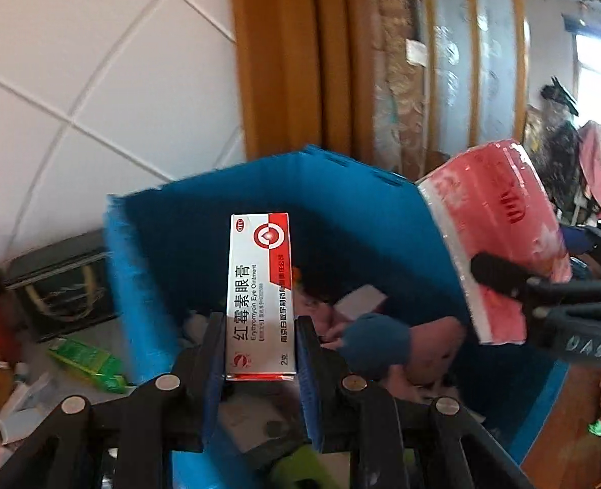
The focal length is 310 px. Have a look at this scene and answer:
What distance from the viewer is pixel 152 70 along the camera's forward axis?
23.35 inches

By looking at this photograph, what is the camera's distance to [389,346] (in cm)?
38.4

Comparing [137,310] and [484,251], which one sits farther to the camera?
[137,310]

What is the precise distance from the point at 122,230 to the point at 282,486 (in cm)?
35.2

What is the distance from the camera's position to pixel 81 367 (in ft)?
1.36

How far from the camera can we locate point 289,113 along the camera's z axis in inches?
31.20

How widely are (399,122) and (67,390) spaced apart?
1.29 meters

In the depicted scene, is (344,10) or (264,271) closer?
(264,271)

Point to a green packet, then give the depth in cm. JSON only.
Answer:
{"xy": [87, 363], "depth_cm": 42.3}

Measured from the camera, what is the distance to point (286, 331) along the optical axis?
0.11 meters

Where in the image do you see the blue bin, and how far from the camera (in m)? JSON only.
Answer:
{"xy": [207, 195], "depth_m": 0.524}

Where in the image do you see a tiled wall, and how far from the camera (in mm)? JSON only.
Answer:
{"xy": [29, 77], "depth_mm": 393}

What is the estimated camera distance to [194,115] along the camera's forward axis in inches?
28.37

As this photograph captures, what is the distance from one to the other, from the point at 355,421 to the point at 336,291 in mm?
562

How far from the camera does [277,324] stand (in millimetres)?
111

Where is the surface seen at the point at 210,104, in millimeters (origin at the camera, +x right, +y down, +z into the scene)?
(-226, -370, 737)

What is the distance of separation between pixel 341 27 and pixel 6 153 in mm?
937

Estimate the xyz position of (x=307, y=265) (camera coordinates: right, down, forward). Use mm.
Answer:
(16, 47, 695)

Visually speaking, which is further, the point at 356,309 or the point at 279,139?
the point at 279,139

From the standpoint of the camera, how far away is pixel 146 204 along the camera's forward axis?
0.47m
